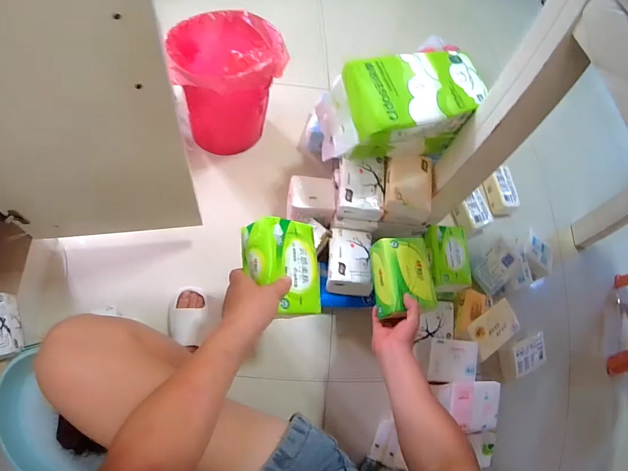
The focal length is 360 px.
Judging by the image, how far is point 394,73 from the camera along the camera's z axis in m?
0.54

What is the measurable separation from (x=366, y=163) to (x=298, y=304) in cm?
35.8

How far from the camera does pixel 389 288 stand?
589 mm

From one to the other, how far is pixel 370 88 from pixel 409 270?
11.87 inches

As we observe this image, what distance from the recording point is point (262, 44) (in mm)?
658

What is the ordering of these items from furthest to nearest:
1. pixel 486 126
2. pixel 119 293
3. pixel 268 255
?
pixel 119 293
pixel 486 126
pixel 268 255

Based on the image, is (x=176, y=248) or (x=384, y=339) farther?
(x=176, y=248)

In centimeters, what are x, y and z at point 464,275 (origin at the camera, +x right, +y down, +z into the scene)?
(32.0, 8.6, 70.5)

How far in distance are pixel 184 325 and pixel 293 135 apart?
0.54 m

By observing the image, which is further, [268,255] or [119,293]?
[119,293]

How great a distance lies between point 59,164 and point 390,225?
2.024ft

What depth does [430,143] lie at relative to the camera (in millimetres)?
650

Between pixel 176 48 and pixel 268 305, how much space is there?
0.58m

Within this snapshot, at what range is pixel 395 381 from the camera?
0.48 metres

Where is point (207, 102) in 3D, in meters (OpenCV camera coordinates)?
(-0.221, -0.284, 0.699)

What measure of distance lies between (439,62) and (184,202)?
506 mm

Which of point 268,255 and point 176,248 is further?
point 176,248

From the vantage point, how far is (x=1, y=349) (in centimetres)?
44.1

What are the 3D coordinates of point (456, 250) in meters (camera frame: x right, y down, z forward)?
(0.304, 0.034, 0.718)

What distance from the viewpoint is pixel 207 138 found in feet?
2.57

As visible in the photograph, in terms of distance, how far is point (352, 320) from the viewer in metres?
0.78

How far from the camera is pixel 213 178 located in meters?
0.82

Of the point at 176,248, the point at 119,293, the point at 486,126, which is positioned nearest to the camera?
the point at 486,126
